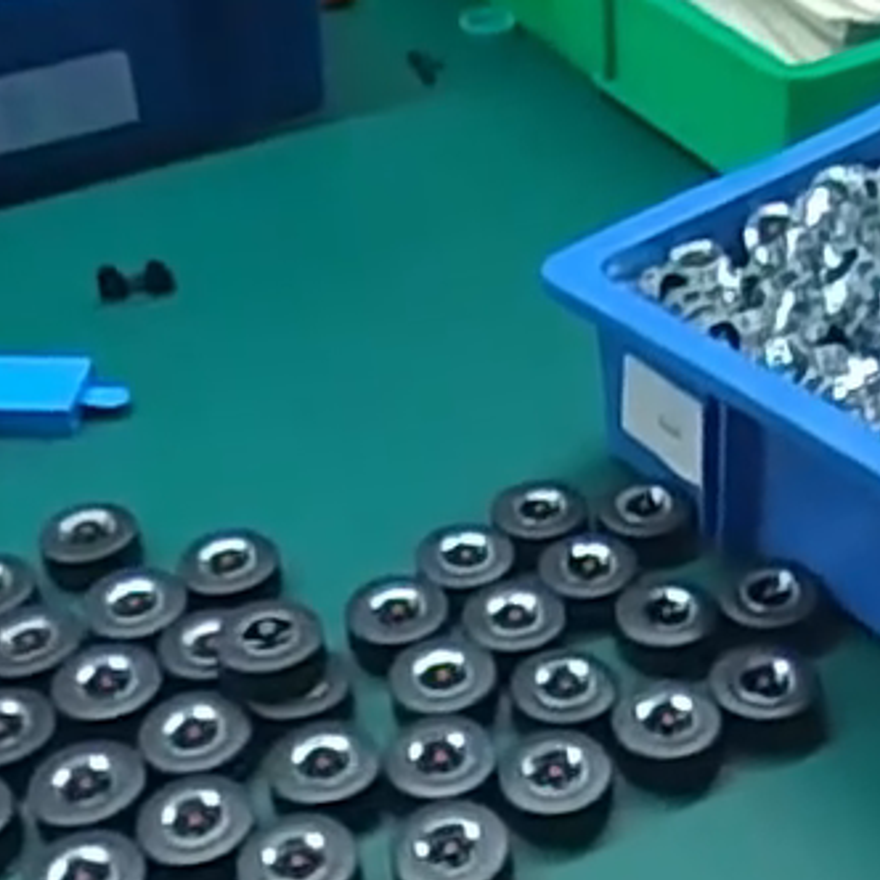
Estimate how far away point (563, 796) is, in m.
0.52
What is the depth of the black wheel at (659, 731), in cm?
54.0
